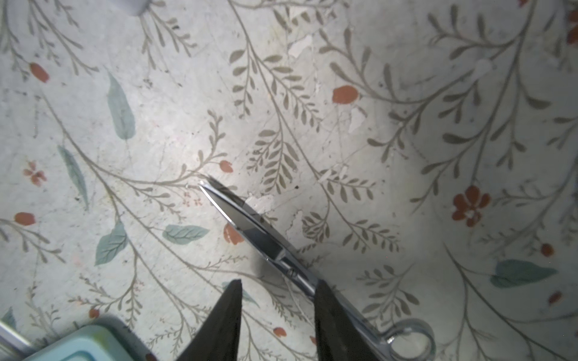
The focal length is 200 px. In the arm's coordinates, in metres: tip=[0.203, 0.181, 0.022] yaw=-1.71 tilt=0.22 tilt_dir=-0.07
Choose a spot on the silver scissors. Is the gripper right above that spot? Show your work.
Silver scissors: pixel (269, 243)
Where the gripper would land: (276, 269)
Offset right in the image ≈ -0.004 m
Offset up in the image ≈ 0.015 m
Image right, in the arm's axes = (cos(yaw), sin(yaw)) = (cos(-1.71), sin(-1.71)) = (-0.139, -0.990)
Image up, in the arm's axes = (-sin(yaw), cos(yaw)) = (0.990, -0.139)
Move = offset right * image right + offset up * image up = -0.004 * (-0.139, -0.990) + 0.015 * (0.990, -0.139) = (0.015, 0.002) m
New position = tip + move = (0.203, 0.181) + (0.015, 0.002) = (0.218, 0.183) m
Distance to move = sqrt(0.015^2 + 0.002^2) = 0.015 m
Lined up (within 0.02 m)? 0.015 < 0.02, so yes
